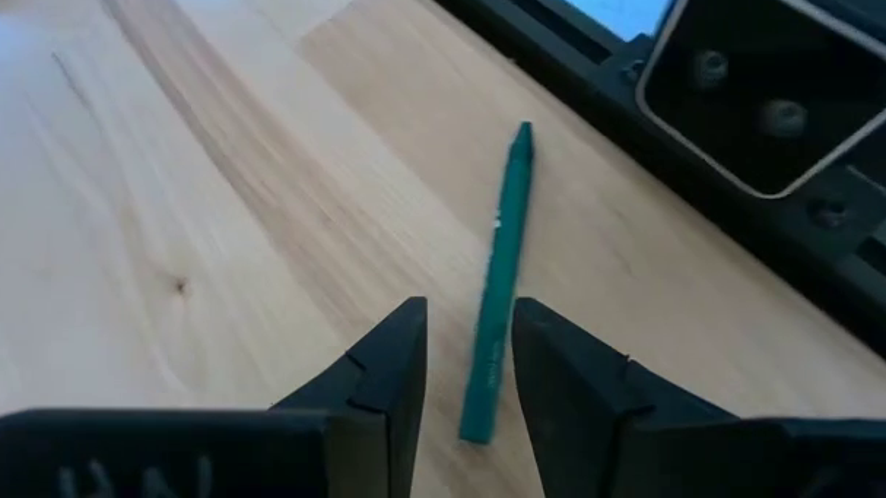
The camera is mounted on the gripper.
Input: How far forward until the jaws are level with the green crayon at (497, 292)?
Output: around 1.5 cm
